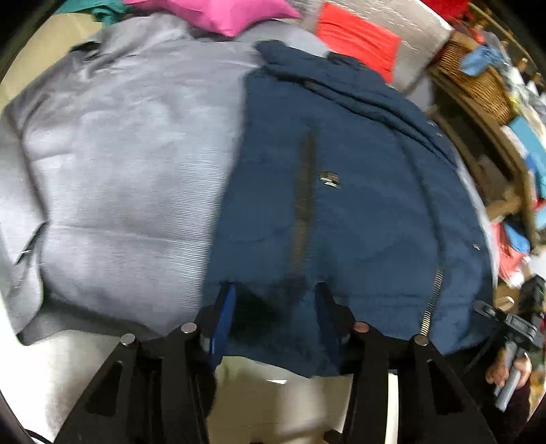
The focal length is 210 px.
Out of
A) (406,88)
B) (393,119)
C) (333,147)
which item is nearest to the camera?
(333,147)

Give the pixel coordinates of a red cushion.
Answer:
(355, 37)

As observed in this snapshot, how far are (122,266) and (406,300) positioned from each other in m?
0.23

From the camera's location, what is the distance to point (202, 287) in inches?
4.79

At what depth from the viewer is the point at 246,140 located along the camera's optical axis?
152 mm

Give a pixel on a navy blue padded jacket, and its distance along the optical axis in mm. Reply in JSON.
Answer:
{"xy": [358, 191], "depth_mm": 157}

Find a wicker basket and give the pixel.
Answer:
(478, 79)

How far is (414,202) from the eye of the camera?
18.6 centimetres

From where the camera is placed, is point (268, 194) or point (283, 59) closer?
point (268, 194)

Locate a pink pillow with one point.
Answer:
(218, 13)

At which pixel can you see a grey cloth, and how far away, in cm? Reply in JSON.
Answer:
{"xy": [119, 153], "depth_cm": 14.0}

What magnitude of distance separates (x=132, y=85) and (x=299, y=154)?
0.831 ft

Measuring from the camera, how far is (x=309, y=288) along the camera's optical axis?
0.12 m

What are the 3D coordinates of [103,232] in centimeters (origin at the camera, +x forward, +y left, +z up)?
(12.0, 12.8, 0.2)

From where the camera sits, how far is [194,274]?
0.433ft

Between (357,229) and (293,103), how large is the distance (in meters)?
0.15

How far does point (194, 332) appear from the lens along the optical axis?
0.07 meters

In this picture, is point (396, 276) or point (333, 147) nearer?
point (396, 276)

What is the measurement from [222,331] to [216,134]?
0.529 feet

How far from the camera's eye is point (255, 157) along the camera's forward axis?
14.6 cm

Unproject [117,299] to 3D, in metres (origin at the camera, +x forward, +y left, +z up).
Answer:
(0.118, 0.114, -0.047)

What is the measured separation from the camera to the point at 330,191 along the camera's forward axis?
14.7 centimetres
